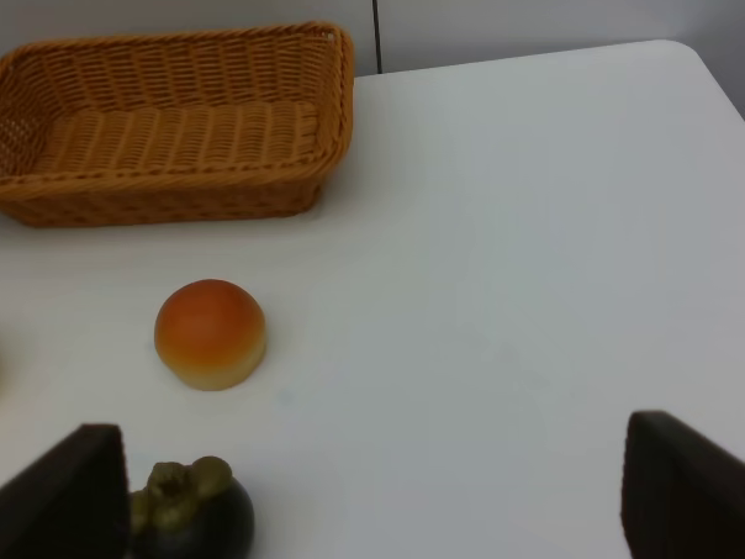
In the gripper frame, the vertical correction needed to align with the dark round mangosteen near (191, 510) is 16 cm down.
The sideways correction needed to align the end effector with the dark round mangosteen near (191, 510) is 8 cm to the left.
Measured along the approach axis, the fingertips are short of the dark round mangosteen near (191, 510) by 18 cm.
